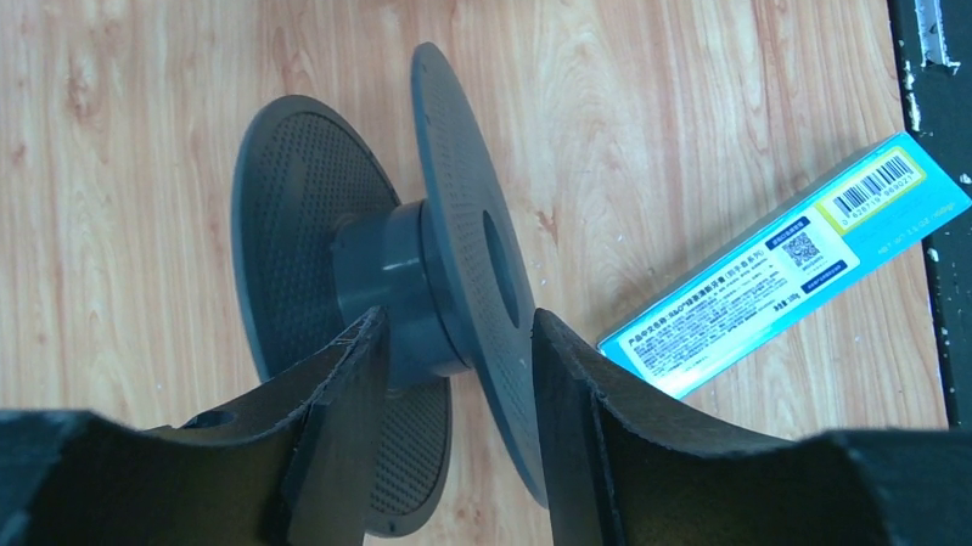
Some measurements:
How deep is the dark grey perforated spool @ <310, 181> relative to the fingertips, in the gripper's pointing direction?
0.076 metres
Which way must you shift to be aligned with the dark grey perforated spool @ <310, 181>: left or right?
left
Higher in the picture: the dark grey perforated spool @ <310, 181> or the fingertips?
the dark grey perforated spool @ <310, 181>
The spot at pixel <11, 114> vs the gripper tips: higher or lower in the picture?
higher
